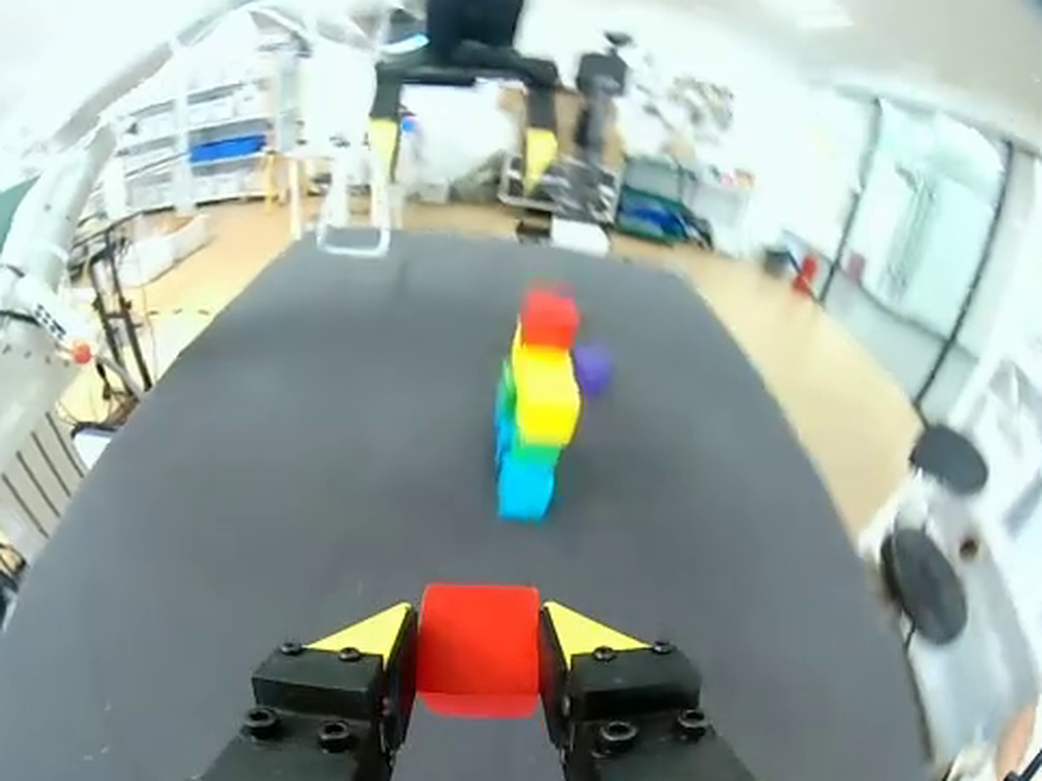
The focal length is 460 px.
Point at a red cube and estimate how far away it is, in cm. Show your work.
Pixel: (550, 319)
Edges: (520, 316), (577, 323)
Span in pixels = √((577 - 520)² + (323 - 316)²) = 57 px
Physical span ≈ 3.7 cm
Distance from the camera = focal length × physical span / span in pixels = 460 × 3.7 / 57 = 29.9 cm
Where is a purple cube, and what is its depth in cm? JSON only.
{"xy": [593, 364], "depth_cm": 40.9}
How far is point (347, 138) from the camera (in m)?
2.053
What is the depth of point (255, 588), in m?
0.234
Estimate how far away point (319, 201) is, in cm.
347.7
